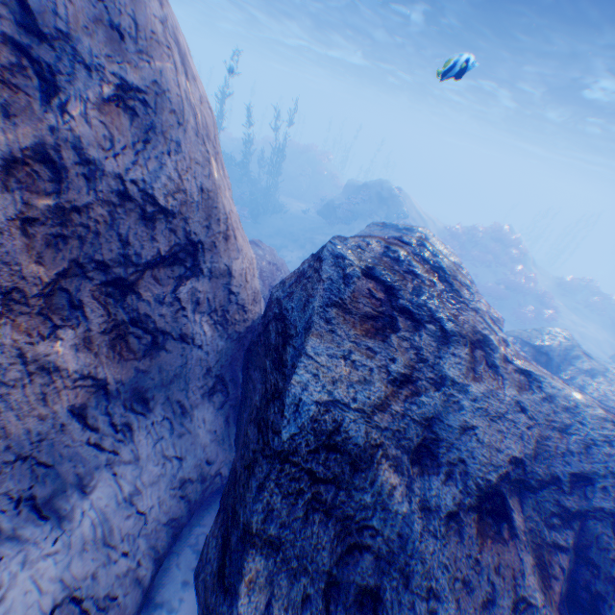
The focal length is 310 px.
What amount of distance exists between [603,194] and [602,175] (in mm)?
30466

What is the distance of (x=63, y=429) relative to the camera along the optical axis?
3.26 meters

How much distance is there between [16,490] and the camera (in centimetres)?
299

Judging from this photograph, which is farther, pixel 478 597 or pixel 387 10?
pixel 387 10

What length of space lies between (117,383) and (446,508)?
161 inches

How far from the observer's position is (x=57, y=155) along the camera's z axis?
2955 mm

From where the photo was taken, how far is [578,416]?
15.4 ft

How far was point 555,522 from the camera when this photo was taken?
389 cm

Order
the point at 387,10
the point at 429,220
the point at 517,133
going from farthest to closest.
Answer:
the point at 517,133
the point at 429,220
the point at 387,10

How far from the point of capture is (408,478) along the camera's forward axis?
3256mm

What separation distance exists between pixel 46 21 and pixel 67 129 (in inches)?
38.0

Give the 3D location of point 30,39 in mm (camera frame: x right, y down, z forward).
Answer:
(-2581, -2492, 2863)

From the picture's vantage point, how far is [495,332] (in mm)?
4988

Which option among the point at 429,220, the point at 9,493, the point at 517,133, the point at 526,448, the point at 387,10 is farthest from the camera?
the point at 517,133

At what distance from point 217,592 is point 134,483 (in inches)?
70.4

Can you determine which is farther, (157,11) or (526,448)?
(526,448)

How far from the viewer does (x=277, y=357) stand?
11.9 ft

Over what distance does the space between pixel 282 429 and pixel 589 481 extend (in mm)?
4429

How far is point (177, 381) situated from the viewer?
446 centimetres

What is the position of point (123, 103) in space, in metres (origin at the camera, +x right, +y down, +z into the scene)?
(-2.04, -2.26, 3.41)

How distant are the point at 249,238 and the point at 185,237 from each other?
6.50 metres

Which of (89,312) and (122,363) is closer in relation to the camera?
(89,312)

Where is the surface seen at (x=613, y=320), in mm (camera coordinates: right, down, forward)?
(22581, 957, 22688)
